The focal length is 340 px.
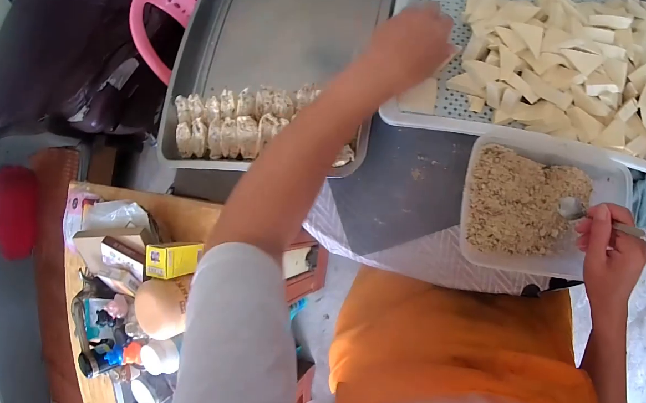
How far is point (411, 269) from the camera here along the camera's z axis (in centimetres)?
42.3

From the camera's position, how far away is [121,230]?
588 millimetres

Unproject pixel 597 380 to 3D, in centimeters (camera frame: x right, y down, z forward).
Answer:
(28.7, 19.2, 24.0)

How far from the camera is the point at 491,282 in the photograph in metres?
0.390

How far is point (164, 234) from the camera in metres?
0.632

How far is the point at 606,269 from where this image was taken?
0.237 meters

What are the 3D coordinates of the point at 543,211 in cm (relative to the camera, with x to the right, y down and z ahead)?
(27.1, 0.7, 36.1)

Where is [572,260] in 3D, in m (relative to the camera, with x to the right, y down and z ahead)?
(0.315, 0.070, 0.345)

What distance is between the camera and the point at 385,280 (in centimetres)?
46.0

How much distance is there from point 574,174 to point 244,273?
387mm

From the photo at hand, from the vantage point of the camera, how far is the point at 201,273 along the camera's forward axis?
262 mm

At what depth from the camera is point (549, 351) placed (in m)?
0.344

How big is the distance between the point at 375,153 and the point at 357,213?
8.1 cm

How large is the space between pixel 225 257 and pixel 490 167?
0.294 meters

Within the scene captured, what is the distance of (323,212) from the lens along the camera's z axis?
0.459 meters
